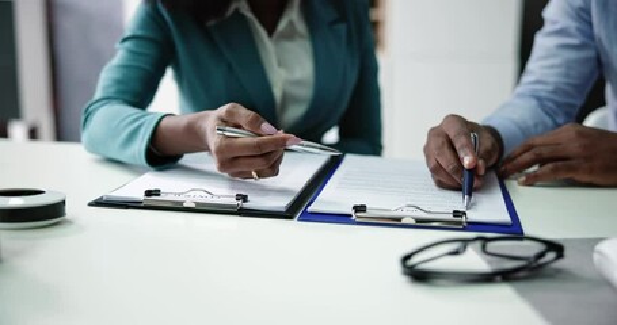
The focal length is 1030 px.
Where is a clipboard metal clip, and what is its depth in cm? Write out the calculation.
Position in the image: (410, 215)
Edge pixels: (351, 213), (465, 220)
Size in the image = sqrt((465 - 351)**2 + (220 - 213)**2) = 114 px
Physical size ~ 11.7 cm
Distance from the camera = focal length * physical size / size in the image = 1030 * 11.7 / 114 = 105.7 cm
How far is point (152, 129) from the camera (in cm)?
129.4
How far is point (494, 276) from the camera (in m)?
0.893
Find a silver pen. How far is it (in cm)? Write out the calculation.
Position in the image: (296, 148)
Edge pixels: (217, 129), (342, 153)
Size in the image = sqrt((342 - 217)**2 + (153 - 129)**2) = 127 px
Physical size ~ 14.1 cm
Distance from the camera = focal length * physical size / size in the image = 1030 * 14.1 / 127 = 114.4 cm
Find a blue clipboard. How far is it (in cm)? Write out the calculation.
Position in the image: (468, 228)
Edge pixels: (305, 209), (520, 222)
Size in the image = sqrt((520 - 305)**2 + (222 - 209)**2) = 215 px
Physical size ~ 21.6 cm
Distance from the camera = focal length * physical size / size in the image = 1030 * 21.6 / 215 = 103.5 cm
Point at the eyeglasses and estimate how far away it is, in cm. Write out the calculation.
Position in the image: (490, 249)
Edge pixels: (402, 264), (563, 252)
Size in the image = sqrt((563 - 402)**2 + (264 - 252)**2) = 161 px
Physical size ~ 14.5 cm
Distance from the camera = focal length * physical size / size in the image = 1030 * 14.5 / 161 = 92.8 cm
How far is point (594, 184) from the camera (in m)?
1.250
